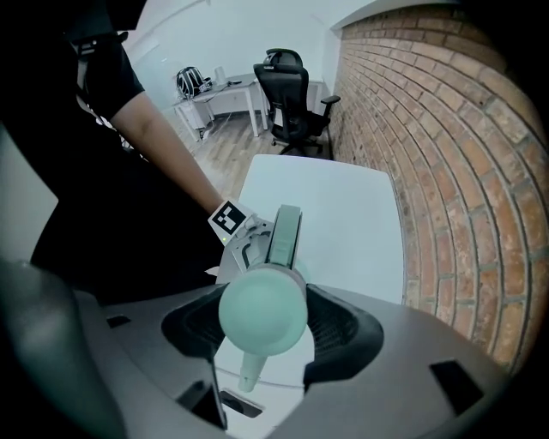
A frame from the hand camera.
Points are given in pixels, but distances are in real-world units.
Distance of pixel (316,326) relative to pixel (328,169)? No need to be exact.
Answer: Around 53cm.
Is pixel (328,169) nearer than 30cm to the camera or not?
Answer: no
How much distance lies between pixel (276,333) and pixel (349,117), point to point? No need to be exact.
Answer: Looks like 139cm.
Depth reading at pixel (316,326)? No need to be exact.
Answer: 7cm or so.
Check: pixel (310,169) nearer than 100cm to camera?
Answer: yes
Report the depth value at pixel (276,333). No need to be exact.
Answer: It's 6cm away.
